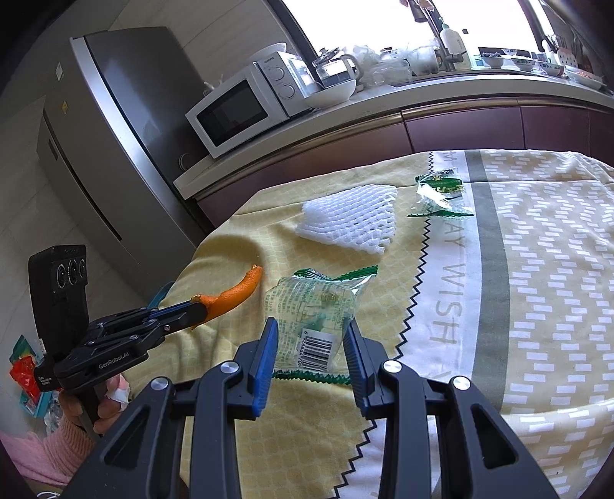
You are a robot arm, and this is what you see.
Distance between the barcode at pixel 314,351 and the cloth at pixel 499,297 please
about 128 mm
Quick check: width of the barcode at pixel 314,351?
about 16 mm
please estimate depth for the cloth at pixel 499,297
about 119 mm
